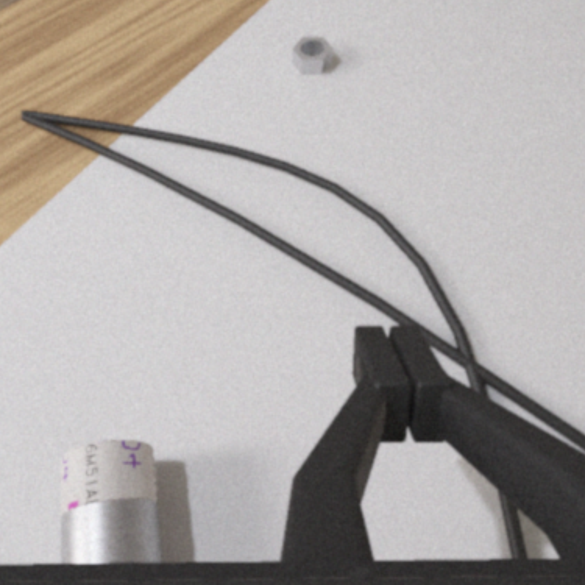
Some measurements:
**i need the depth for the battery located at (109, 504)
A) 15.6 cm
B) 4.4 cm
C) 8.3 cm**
A) 15.6 cm

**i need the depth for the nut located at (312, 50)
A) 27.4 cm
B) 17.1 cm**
A) 27.4 cm

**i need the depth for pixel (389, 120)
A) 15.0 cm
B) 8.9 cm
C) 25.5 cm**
C) 25.5 cm

